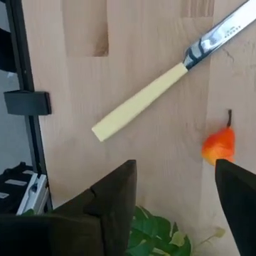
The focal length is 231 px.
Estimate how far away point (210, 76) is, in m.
0.20
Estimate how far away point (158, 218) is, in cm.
24.4
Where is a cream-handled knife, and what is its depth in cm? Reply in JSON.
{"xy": [174, 75], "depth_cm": 20.1}
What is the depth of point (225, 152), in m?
0.19
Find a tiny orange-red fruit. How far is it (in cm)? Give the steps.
Location: (218, 146)
Edges: (207, 137), (235, 137)
Apparent size = 235 - 207 = 28 px
Actual size ≈ 2.4 cm
Depth = focal length * actual size / apparent size = 231 * 2.4 / 28 = 19.8 cm
